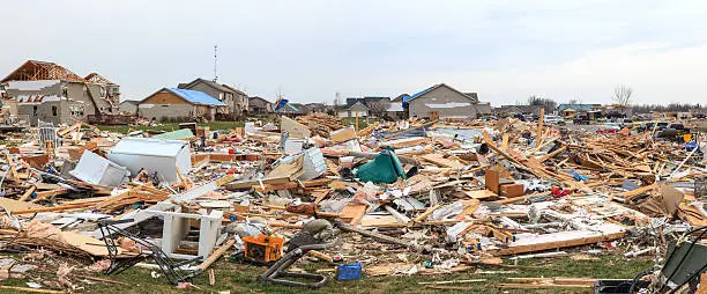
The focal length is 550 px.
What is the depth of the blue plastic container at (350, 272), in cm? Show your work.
Endpoints: (336, 272), (362, 270)
Physical size: about 35.4 cm
Size in the image = sqrt((362 - 336)^2 + (272 - 270)^2) = 26 px
Depth = focal length * physical size / size in the image = 550 * 35.4 / 26 = 748.8 cm
